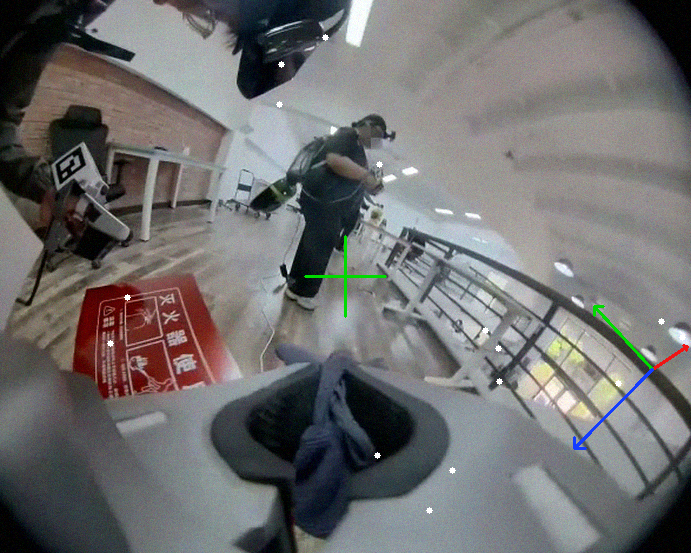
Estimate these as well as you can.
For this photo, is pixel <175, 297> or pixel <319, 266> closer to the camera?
pixel <175, 297>
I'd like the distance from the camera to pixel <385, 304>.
about 185.4 cm
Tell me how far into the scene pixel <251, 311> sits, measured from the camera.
about 100.4 cm
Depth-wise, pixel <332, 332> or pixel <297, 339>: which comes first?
pixel <297, 339>
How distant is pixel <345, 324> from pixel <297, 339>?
about 42.6 cm
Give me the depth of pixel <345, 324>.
about 128.8 cm
